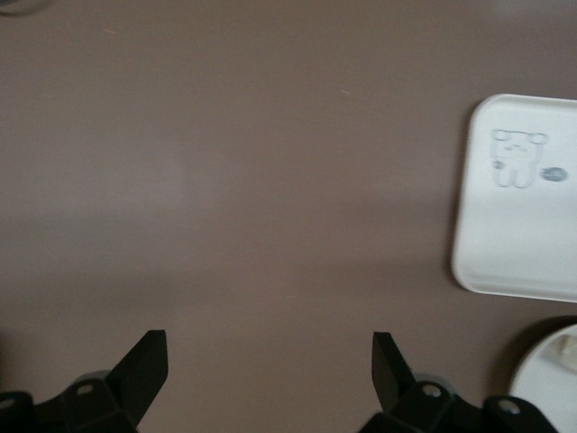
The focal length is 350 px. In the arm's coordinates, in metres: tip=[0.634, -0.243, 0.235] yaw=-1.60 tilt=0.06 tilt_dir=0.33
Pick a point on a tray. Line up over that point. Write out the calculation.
Tray: pixel (523, 216)
Spot straight below the gripper: (287, 266)
Error right in the image ≈ 0.270 m
Error up in the image ≈ 0.054 m
Image right, in the arm's axes = (cos(yaw), sin(yaw)) = (cos(-1.60), sin(-1.60)) = (-0.029, -1.000)
Image up, in the arm's axes = (-sin(yaw), cos(yaw)) = (1.000, -0.029)
Move = error right × image right + error up × image up = 0.270 × (-0.029, -1.000) + 0.054 × (1.000, -0.029) = (0.046, -0.272) m
Target = tip + move = (0.634, -0.243) + (0.046, -0.272) = (0.680, -0.515) m
Length of the move = √(0.046² + (-0.272)²) = 0.276 m
Lined up before the move (within 0.02 m)? 0.276 ≥ 0.02, so no
